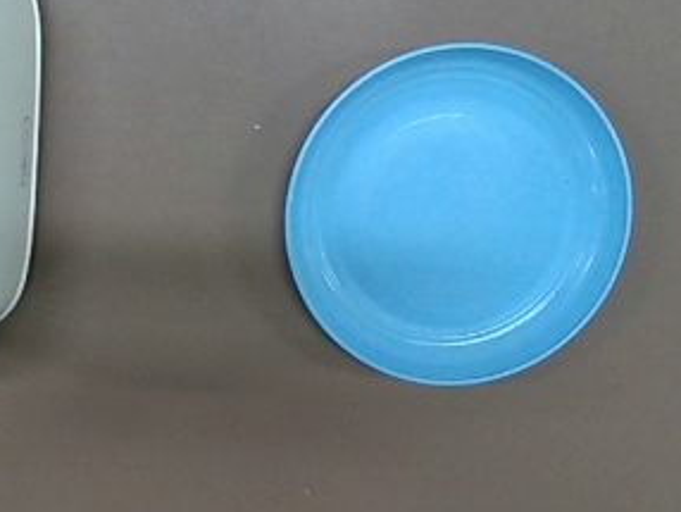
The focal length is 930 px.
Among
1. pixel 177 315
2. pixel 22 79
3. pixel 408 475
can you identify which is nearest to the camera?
pixel 22 79

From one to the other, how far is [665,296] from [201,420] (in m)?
0.295

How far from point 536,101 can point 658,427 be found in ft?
0.735

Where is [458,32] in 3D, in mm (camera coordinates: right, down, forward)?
(66, -128, 543)

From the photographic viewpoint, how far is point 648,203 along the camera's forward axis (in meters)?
0.579

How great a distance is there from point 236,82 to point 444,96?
0.119m

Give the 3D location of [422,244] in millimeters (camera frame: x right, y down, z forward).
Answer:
(47, -7, 562)

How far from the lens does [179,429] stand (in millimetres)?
573

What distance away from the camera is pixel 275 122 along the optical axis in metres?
0.541

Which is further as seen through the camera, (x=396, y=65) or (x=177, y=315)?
(x=177, y=315)

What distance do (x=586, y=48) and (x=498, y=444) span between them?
246 millimetres

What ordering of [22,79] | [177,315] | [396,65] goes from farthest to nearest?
1. [177,315]
2. [396,65]
3. [22,79]

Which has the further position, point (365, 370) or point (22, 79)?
point (365, 370)

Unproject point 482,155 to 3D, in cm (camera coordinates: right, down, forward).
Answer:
(8.1, -5.8, 55.5)

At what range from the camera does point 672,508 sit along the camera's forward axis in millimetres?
623

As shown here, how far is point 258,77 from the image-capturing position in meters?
0.534

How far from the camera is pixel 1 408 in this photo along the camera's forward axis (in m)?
0.557

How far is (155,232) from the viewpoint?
21.46 inches

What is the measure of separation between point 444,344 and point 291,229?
119 mm

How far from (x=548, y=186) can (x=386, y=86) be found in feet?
0.374

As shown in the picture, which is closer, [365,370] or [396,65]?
[396,65]

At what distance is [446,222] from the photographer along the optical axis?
56.1 centimetres

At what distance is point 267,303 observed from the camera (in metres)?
0.563
